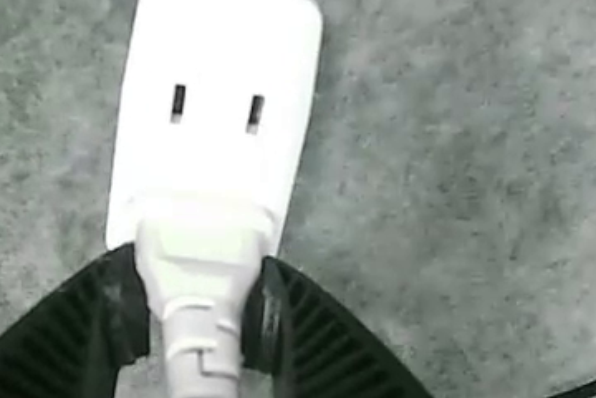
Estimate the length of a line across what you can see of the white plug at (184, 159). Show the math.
True span: about 3.0 cm
Edges: (116, 147), (293, 180)
Apparent span = sqrt((293 - 116)^2 + (180 - 147)^2) = 180 px
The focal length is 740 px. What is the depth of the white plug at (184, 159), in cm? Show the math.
Distance = focal length * true span / apparent span = 740 * 3.0 / 180 = 12.3 cm
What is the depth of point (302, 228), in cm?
14.7
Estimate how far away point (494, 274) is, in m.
0.153
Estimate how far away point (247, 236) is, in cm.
12.3
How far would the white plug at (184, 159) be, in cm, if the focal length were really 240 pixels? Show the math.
Distance = focal length * true span / apparent span = 240 * 3.0 / 180 = 4.0 cm
